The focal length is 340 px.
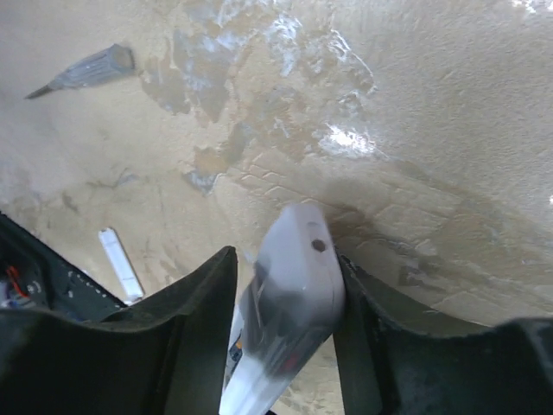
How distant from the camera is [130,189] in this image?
219 millimetres

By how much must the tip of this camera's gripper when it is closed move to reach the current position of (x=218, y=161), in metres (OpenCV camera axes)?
(-0.031, -0.043, 0.019)

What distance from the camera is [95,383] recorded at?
0.153ft

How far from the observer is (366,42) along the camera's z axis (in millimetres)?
114

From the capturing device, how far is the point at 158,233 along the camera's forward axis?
0.716 ft

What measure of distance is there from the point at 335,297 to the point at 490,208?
0.194 ft

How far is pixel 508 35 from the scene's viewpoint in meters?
0.094

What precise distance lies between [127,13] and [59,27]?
6.7cm

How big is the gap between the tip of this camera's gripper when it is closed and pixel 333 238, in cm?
2.4

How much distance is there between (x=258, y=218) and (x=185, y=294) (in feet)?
0.262

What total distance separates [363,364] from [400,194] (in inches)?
2.62

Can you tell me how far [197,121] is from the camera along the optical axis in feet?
0.549

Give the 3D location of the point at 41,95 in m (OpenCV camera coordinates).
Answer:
(-0.173, -0.084, 0.240)

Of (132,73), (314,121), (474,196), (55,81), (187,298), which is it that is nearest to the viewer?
(187,298)

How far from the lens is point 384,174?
0.412 feet

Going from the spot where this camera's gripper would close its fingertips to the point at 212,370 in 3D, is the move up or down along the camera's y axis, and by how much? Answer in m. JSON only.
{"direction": "down", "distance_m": 0.030}

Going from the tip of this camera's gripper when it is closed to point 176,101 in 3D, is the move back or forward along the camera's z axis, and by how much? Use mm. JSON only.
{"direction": "forward", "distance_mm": 21}

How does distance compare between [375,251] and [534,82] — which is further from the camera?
[375,251]

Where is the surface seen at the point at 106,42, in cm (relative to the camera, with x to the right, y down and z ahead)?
(-9.7, -9.3, 18.4)

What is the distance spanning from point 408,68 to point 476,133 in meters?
0.030

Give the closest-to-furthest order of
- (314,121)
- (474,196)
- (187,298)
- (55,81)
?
(187,298)
(474,196)
(314,121)
(55,81)

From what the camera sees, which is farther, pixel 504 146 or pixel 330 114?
pixel 330 114

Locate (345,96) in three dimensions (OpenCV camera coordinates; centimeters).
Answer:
(2.3, -4.2, 12.4)

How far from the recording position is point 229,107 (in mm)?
154

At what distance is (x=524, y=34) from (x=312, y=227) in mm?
82

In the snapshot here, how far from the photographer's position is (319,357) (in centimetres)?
17.7

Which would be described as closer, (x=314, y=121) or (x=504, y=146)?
(x=504, y=146)
